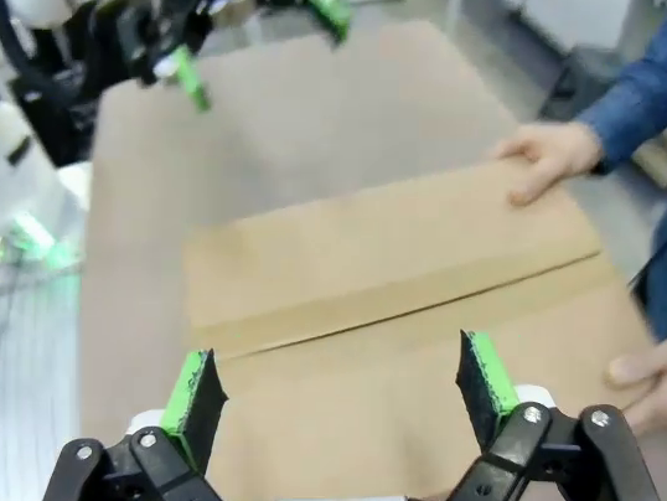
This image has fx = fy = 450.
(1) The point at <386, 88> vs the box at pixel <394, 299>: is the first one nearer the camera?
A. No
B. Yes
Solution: A.
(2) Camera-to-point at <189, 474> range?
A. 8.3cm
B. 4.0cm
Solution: A.
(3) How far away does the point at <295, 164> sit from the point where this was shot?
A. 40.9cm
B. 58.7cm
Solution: B.
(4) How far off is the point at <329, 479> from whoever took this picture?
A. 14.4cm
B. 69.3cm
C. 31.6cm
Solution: C.
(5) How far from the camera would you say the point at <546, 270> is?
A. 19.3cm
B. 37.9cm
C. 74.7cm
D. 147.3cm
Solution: B.
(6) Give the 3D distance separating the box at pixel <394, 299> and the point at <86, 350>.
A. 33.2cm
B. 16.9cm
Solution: A.
